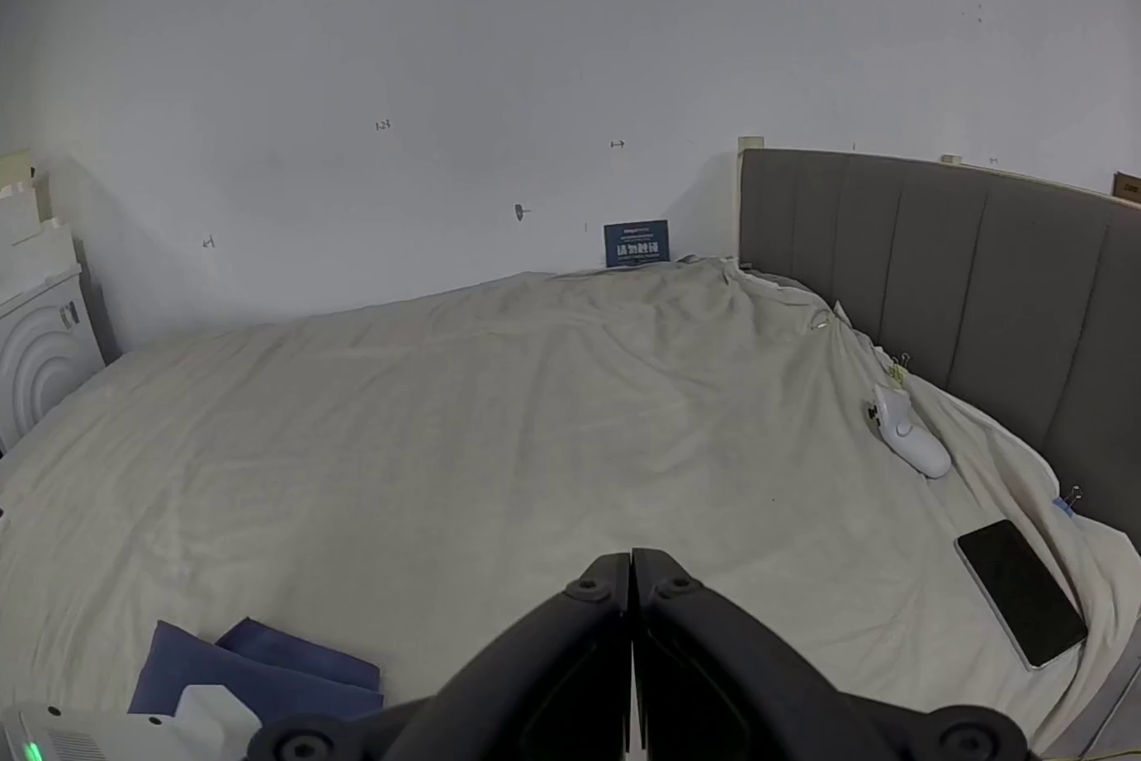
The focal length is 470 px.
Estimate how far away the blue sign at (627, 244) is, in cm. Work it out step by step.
True span ~ 17.3 cm
Edges: (605, 246), (668, 241)
Span in the image = sqrt((668 - 605)**2 + (246 - 241)**2) = 63 px
Distance = focal length * true span / span in the image = 470 * 17.3 / 63 = 129.1 cm
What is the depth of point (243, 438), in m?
0.525
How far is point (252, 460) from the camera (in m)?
0.480
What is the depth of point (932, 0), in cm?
108.0
